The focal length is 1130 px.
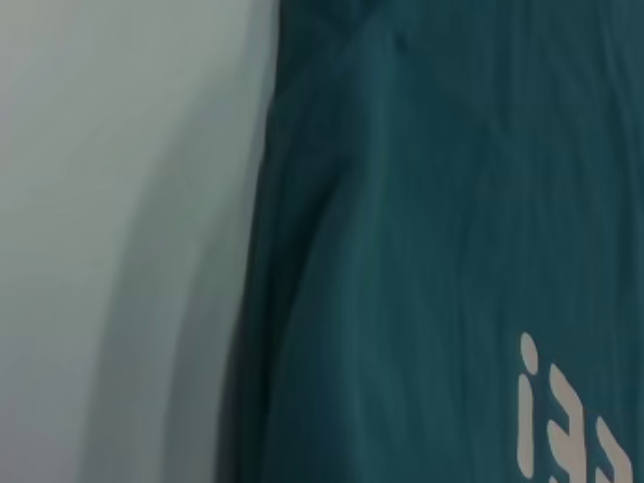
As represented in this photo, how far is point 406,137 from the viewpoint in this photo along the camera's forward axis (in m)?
0.313

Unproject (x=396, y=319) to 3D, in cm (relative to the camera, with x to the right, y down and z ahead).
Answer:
(1.8, 1.9, 28.0)

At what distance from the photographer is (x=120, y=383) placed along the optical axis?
0.631ft

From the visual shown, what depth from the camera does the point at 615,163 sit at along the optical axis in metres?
0.491

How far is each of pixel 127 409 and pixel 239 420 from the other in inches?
1.29

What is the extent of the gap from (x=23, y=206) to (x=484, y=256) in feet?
0.617

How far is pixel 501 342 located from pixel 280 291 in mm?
126

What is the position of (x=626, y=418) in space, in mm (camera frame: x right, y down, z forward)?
(110, 65, 428)

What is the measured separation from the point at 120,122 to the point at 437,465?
4.91 inches

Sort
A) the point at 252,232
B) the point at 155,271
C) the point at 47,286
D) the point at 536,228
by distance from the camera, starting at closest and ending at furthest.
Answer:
the point at 47,286 → the point at 155,271 → the point at 252,232 → the point at 536,228

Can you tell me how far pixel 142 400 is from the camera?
0.643ft

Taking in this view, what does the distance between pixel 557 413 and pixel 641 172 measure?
0.189 meters

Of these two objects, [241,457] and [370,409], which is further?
[370,409]

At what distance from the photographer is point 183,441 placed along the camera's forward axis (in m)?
0.204

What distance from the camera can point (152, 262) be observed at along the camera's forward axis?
20.8cm

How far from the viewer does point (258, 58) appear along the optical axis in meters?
0.259

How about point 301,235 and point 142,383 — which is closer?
point 142,383

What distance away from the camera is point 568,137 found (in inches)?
17.38

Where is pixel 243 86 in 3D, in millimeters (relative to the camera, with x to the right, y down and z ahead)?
(-17, -34, 250)

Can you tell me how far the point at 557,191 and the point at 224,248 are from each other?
213 millimetres

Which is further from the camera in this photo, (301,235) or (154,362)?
(301,235)

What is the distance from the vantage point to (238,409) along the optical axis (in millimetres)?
220

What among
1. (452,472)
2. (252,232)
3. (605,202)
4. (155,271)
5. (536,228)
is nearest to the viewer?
(155,271)
